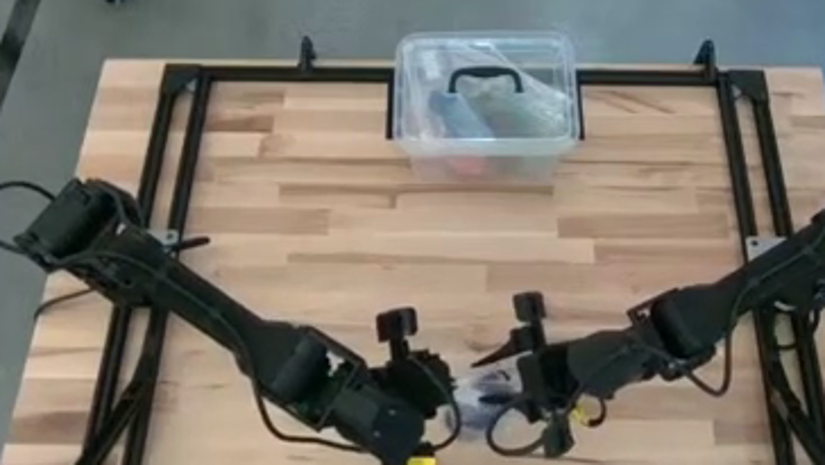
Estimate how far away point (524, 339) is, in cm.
82.0
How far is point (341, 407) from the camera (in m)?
0.690
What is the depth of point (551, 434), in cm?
78.6
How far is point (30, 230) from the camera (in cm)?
66.8
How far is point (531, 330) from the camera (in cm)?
81.8
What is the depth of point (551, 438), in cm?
78.6
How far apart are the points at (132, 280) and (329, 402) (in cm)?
21.5
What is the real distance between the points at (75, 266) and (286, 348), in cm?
20.3
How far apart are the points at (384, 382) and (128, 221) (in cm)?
30.6
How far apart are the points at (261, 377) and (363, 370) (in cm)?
12.9
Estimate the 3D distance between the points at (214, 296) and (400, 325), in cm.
22.5
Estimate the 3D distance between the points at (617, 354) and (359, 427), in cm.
25.6
